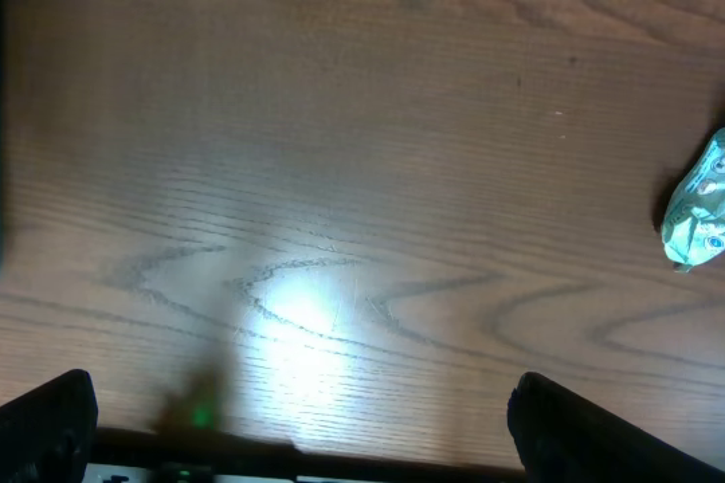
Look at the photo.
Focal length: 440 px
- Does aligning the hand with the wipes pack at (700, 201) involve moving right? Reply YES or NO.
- YES
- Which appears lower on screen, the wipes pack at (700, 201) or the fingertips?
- the fingertips
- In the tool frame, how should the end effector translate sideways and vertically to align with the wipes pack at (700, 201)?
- right 28.7 centimeters, down 3.8 centimeters
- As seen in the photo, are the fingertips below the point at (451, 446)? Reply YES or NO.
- NO
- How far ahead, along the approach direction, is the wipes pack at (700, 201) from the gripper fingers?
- 22.1 centimeters
